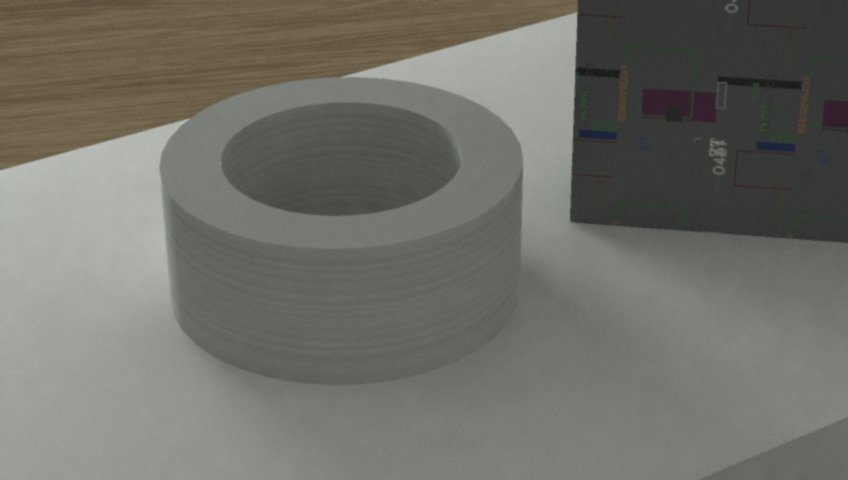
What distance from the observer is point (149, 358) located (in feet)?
2.03

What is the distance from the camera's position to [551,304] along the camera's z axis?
0.64m

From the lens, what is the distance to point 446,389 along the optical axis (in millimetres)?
602

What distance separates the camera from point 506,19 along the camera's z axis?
338.9 cm

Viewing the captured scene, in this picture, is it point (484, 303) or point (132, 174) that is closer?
point (484, 303)

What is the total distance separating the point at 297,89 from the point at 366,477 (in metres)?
0.16

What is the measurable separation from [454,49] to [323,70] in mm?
2425

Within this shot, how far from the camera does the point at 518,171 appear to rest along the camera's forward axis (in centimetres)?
62.0

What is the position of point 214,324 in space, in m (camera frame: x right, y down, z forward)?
(-0.064, 0.026, 0.611)

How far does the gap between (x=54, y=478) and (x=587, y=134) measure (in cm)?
21.7

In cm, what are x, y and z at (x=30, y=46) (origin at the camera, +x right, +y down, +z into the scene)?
(-65.1, -32.0, 330.7)

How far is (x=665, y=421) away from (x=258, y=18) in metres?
2.87

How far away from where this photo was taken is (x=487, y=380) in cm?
60.6

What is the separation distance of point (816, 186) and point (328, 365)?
0.18 metres

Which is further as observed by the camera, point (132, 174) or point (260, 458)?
point (132, 174)

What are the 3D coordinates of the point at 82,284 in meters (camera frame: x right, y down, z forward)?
(-0.112, 0.015, 0.655)

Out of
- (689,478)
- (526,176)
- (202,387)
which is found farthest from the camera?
(526,176)

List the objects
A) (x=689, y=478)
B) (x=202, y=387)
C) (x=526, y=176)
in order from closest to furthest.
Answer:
1. (x=689, y=478)
2. (x=202, y=387)
3. (x=526, y=176)

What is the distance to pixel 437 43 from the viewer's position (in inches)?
130.22

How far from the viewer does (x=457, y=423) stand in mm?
587

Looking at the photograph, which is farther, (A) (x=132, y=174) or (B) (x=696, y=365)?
(A) (x=132, y=174)

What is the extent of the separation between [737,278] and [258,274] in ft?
0.54

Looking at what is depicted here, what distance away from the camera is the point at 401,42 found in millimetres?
3312
